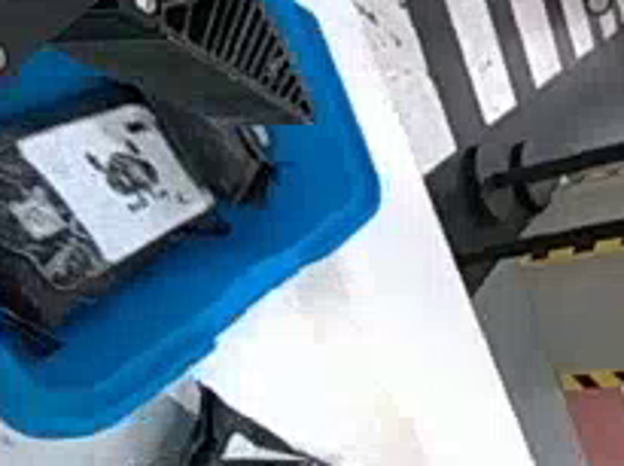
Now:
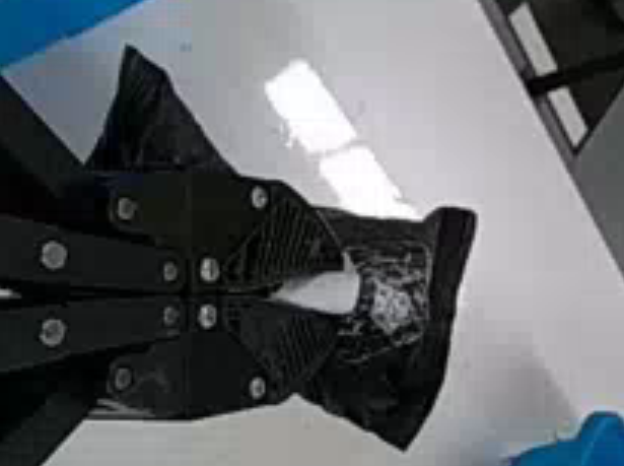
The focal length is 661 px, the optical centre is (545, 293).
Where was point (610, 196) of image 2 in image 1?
hidden
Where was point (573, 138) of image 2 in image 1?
hidden
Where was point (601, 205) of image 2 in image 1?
hidden
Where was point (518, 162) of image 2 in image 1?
[464, 357]
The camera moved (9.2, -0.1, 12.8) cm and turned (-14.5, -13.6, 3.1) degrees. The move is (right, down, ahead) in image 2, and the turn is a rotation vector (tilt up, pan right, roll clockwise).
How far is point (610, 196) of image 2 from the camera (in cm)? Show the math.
Match in image 1: hidden, so can't triangulate
Depth by eye ≈ 208.8 cm
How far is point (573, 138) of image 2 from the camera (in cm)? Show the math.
Match in image 1: hidden, so can't triangulate
Depth by eye ≈ 194.3 cm
